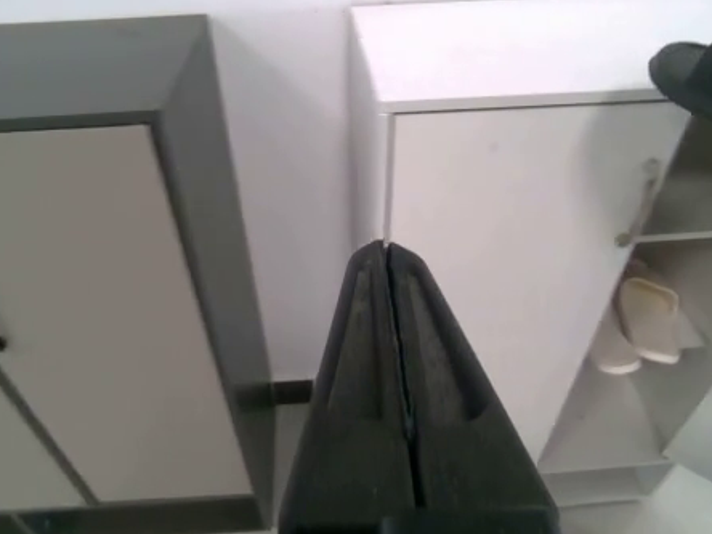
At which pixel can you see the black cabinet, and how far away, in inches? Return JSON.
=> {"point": [8, 308], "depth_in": 18.3}
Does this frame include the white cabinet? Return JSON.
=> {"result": true}
